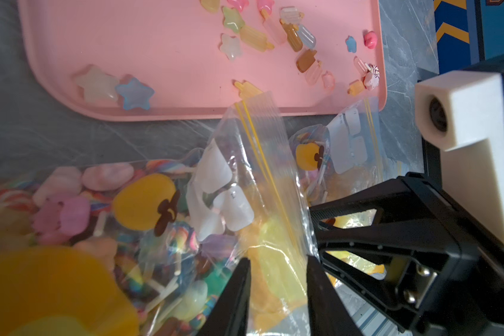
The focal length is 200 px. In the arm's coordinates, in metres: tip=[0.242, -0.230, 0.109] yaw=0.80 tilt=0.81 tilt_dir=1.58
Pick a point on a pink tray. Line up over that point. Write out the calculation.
Pink tray: pixel (138, 27)
Where the gripper would land: (213, 224)
Error right in the picture ≈ -0.058 m
Error up in the picture ≈ 0.137 m
Picture right, in the arm's axes = (cos(yaw), sin(yaw)) = (cos(0.80), sin(0.80)) = (0.697, 0.717)
Picture up, in the arm's axes = (-sin(yaw), cos(yaw)) = (-0.717, 0.697)
Move = error right · picture right + error up · picture up = -0.058 · (0.697, 0.717) + 0.137 · (-0.717, 0.697) = (-0.139, 0.054) m
New position = tip + move = (0.242, -0.230) + (-0.139, 0.054) = (0.103, -0.176) m
Distance to move = √((-0.139)² + 0.054²) = 0.149 m
Lined up before the move (within 0.02 m)? 0.149 ≥ 0.02, so no
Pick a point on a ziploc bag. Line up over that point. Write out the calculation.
Ziploc bag: pixel (108, 266)
Where the gripper would land: (213, 224)
Error right in the picture ≈ -0.066 m
Error up in the picture ≈ 0.002 m
Picture right, in the arm's axes = (cos(yaw), sin(yaw)) = (cos(0.80), sin(0.80)) = (0.697, 0.717)
Picture up, in the arm's axes = (-sin(yaw), cos(yaw)) = (-0.717, 0.697)
Move = error right · picture right + error up · picture up = -0.066 · (0.697, 0.717) + 0.002 · (-0.717, 0.697) = (-0.047, -0.046) m
New position = tip + move = (0.242, -0.230) + (-0.047, -0.046) = (0.195, -0.276) m
Distance to move = √((-0.047)² + (-0.046)²) = 0.066 m
Lined up before the move (within 0.02 m)? 0.066 ≥ 0.02, so no
